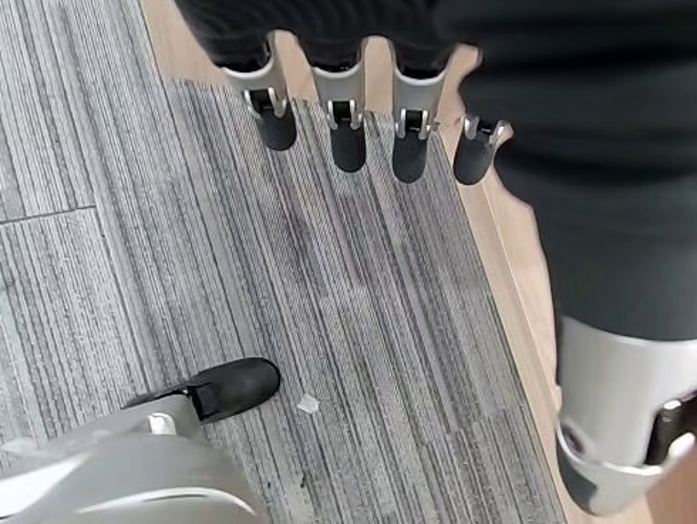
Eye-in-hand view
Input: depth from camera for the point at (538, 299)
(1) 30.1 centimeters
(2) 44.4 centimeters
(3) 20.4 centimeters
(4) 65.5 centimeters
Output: 4
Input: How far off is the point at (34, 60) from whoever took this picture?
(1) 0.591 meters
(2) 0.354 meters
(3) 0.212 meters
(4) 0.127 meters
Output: 1
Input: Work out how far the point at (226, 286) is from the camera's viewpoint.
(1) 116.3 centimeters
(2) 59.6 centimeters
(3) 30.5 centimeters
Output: 2
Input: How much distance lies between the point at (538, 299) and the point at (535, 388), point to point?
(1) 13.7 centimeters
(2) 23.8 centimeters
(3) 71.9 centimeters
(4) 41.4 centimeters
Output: 1
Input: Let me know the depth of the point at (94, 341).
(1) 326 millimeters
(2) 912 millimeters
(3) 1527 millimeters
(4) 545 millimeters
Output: 4
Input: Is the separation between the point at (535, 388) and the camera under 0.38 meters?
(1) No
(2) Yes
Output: 1
